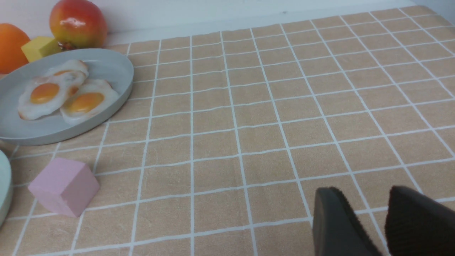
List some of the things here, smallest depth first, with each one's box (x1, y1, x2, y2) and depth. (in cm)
- pink cube: [28, 158, 100, 217], 26.3 cm
- light green plate: [0, 150, 12, 226], 29.8 cm
- fried egg: [17, 71, 87, 120], 39.1 cm
- fried egg: [60, 79, 119, 125], 39.4 cm
- gray plate: [0, 49, 134, 145], 44.5 cm
- orange fruit: [0, 23, 30, 74], 45.0 cm
- fried egg: [43, 60, 89, 77], 45.0 cm
- yellow cube: [21, 36, 61, 63], 45.1 cm

